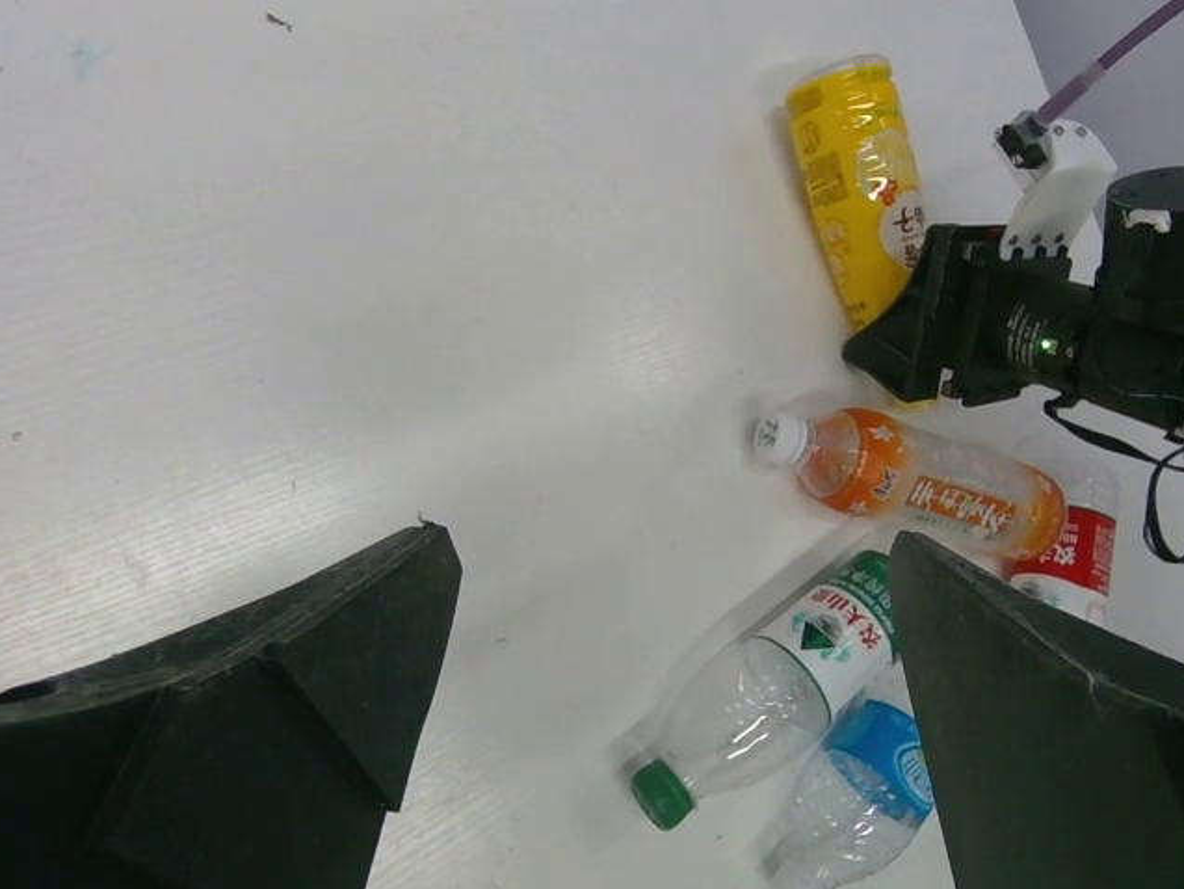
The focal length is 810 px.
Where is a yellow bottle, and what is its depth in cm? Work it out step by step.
Location: (859, 177)
Endpoints: (831, 69), (892, 301)
Size in the image = sqrt((892 - 831)**2 + (301 - 69)**2) = 240 px
True size ~ 14.0 cm
Depth = focal length * true size / size in the image = 810 * 14.0 / 240 = 47.2 cm
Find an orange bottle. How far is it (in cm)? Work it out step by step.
Location: (920, 480)
Endpoints: (896, 518), (925, 432)
Size in the image = sqrt((925 - 896)**2 + (518 - 432)**2) = 91 px
True size ~ 5.4 cm
Depth = focal length * true size / size in the image = 810 * 5.4 / 91 = 48.1 cm
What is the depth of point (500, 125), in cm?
43.9
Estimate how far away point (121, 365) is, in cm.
34.5
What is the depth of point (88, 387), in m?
0.338
